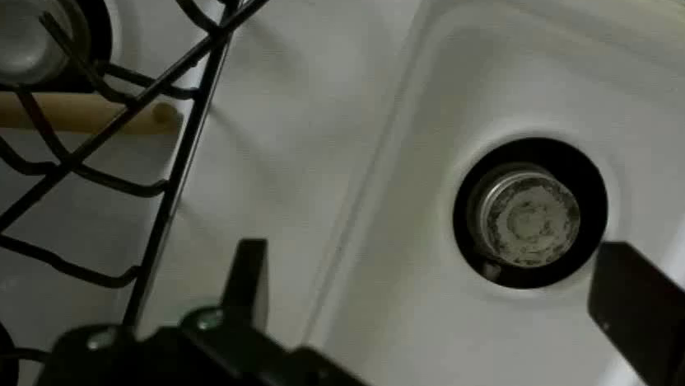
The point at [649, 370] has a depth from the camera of 13.6 centimeters.
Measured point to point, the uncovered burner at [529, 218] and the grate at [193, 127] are 21.4 centimeters apart.
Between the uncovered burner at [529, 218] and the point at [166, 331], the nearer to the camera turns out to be the point at [166, 331].
